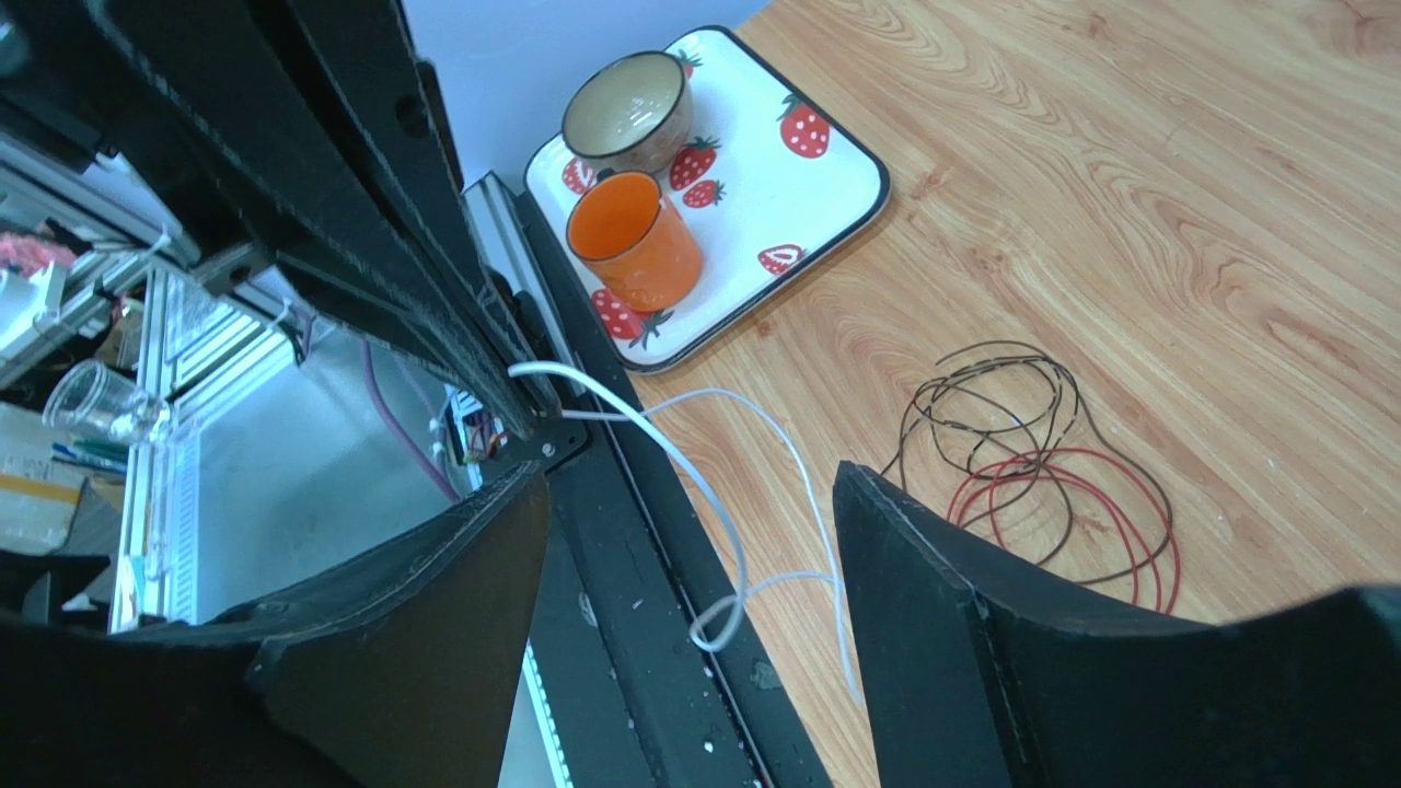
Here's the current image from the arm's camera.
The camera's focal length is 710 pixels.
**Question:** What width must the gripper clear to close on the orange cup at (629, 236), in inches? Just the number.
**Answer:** 3.1

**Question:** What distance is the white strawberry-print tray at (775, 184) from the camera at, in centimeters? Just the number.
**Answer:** 61.5

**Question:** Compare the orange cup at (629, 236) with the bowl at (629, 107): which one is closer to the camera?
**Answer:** orange cup

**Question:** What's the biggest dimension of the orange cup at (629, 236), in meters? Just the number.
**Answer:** 0.116

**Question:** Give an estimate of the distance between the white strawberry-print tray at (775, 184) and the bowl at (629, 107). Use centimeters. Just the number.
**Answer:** 16.3

